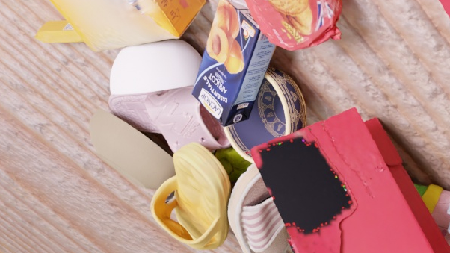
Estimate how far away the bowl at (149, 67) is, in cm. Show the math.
Edge pixels: (109, 75), (201, 60)
Actual size ~ 10.6 cm
Size in pixels = sqrt((201 - 109)**2 + (75 - 60)**2) = 93 px
Focal length ~ 690 px
Depth = focal length * actual size / size in pixels = 690 * 10.6 / 93 = 78.6 cm
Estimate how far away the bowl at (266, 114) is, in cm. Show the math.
Edge pixels: (296, 83), (241, 156)
Actual size ~ 10.6 cm
Size in pixels = sqrt((296 - 241)**2 + (156 - 83)**2) = 91 px
Depth = focal length * actual size / size in pixels = 690 * 10.6 / 91 = 80.4 cm
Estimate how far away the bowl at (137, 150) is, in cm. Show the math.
Edge pixels: (92, 116), (171, 176)
Actual size ~ 14.1 cm
Size in pixels = sqrt((171 - 92)**2 + (176 - 116)**2) = 99 px
Depth = focal length * actual size / size in pixels = 690 * 14.1 / 99 = 98.3 cm
